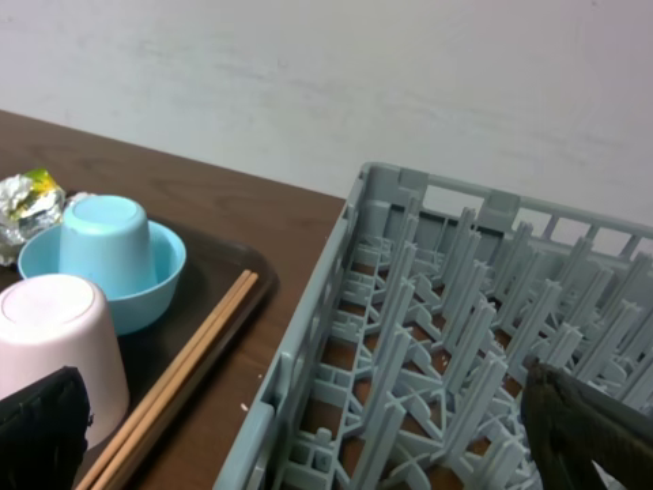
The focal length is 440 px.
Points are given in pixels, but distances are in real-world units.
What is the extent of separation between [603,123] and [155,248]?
1.656 ft

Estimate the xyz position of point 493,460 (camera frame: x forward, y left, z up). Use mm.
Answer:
(206, -76, -98)

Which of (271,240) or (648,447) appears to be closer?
(648,447)

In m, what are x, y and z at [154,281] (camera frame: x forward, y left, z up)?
(0.337, 0.135, -0.028)

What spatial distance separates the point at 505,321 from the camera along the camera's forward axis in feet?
1.403

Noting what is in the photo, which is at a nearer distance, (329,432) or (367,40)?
(329,432)

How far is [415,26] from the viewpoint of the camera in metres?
0.519

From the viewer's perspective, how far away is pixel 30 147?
0.584 metres

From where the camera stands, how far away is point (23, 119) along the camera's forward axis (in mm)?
675

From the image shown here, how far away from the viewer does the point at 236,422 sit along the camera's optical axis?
282mm

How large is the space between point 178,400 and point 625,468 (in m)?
0.259

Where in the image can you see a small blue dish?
(166,278)

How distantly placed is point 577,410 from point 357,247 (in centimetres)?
38.7

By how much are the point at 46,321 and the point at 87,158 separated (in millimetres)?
455

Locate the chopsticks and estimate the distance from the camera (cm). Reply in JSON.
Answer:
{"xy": [184, 368], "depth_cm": 29.9}

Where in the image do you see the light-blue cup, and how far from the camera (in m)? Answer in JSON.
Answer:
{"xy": [108, 244], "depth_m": 0.287}

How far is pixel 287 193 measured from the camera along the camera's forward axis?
24.00 inches

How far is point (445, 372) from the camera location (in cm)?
35.1

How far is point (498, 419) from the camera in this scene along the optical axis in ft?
1.014

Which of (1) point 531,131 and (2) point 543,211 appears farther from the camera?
(1) point 531,131

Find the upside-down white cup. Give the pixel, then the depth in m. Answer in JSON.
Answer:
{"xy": [55, 346], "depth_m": 0.202}
